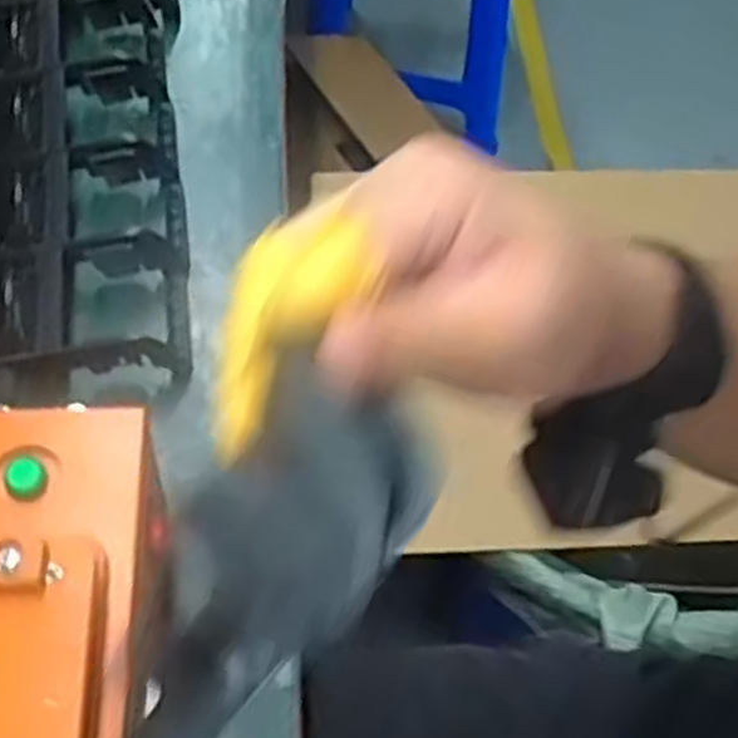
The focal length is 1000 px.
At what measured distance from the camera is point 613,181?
3.520 ft

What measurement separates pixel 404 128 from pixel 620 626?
99.2 centimetres

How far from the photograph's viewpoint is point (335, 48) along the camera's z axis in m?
1.53

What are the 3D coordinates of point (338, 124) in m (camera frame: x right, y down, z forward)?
(-0.045, -0.357, 1.460)

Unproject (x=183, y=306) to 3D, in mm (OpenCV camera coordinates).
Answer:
(-115, -39, 626)

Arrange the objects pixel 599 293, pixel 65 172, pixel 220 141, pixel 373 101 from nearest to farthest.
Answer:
pixel 599 293, pixel 65 172, pixel 220 141, pixel 373 101

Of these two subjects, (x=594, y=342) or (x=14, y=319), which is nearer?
(x=594, y=342)

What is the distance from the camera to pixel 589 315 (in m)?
0.29

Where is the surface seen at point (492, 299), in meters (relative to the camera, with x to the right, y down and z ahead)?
(0.032, -0.018, 0.262)

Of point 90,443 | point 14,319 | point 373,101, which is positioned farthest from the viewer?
point 373,101

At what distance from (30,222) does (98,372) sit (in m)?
0.11

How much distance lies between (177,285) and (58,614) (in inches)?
11.81

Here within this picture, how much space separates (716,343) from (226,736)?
29.4cm

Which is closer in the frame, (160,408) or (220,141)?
(160,408)

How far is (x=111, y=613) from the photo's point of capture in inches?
15.35

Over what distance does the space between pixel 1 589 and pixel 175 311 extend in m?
0.28

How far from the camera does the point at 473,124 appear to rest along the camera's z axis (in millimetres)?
1867

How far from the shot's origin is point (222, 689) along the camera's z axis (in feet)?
1.59

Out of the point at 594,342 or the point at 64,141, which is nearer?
the point at 594,342

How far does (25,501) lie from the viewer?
428 millimetres

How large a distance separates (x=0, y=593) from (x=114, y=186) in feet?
1.28

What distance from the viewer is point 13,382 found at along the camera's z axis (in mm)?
581

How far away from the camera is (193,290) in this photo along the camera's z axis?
651 millimetres
